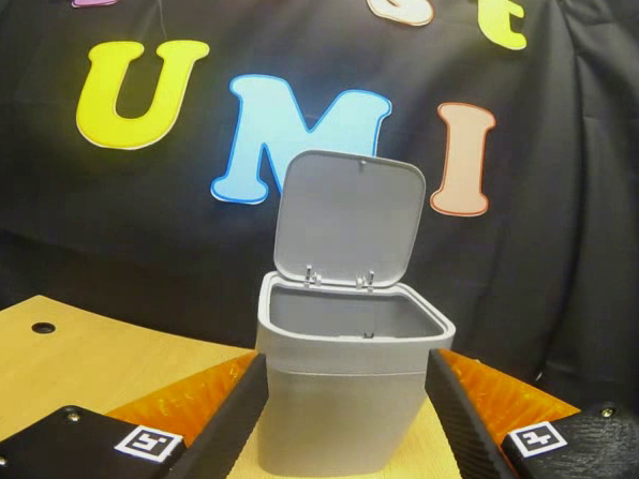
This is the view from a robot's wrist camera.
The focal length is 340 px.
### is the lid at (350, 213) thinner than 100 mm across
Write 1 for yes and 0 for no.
0

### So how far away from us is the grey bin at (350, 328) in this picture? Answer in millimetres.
Approximately 508 mm.

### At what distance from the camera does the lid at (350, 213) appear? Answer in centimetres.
The lid at (350, 213) sits about 47.2 cm away.

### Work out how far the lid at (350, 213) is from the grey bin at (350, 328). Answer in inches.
They're about 8.2 in apart.

